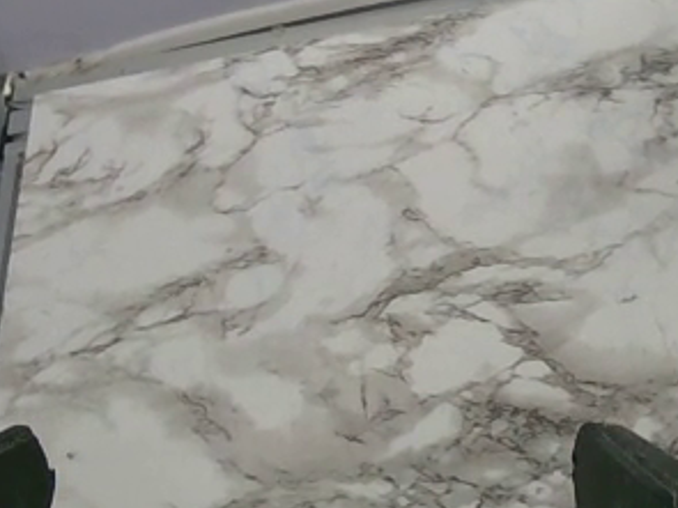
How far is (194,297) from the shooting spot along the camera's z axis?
51.7 centimetres

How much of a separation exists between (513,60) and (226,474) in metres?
0.306

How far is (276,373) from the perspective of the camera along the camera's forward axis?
47.8 centimetres

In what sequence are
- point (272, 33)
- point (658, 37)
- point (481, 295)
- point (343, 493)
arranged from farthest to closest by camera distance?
point (272, 33) → point (658, 37) → point (481, 295) → point (343, 493)

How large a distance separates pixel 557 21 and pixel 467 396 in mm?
263

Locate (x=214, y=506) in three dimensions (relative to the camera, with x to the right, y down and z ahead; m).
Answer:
(-0.062, 0.127, 0.443)

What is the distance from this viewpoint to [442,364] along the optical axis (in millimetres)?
461

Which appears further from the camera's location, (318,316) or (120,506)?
(318,316)

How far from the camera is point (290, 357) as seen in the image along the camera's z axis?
482mm

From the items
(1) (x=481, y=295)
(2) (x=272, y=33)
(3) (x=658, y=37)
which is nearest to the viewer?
(1) (x=481, y=295)

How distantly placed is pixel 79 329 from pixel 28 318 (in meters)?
0.036

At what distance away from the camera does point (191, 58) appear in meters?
0.634

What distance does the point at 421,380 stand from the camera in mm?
458

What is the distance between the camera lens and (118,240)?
55.3 centimetres

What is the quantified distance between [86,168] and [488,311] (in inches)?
11.12

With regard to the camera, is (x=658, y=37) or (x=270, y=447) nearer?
(x=270, y=447)

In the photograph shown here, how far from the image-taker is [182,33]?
2.131 ft

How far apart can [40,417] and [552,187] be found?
31.2cm

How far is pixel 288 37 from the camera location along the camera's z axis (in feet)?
2.046

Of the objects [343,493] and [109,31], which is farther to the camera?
[109,31]

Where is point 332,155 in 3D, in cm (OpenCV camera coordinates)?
(-0.4, -5.9, 55.4)

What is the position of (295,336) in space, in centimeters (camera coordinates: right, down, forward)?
(-2.4, 4.6, 48.9)

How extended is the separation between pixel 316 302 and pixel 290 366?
4.0cm
